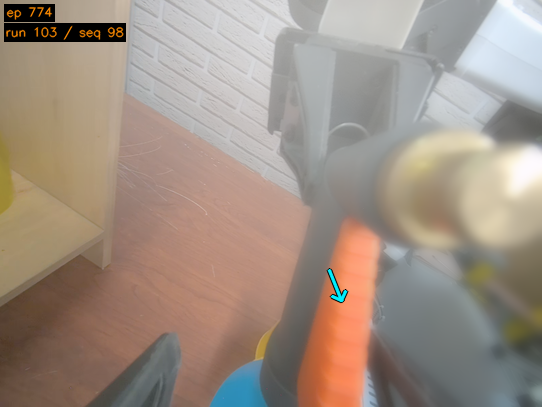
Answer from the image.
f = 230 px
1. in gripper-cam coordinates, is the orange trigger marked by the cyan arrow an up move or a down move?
up
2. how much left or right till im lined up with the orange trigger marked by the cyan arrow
right: 2.2 cm
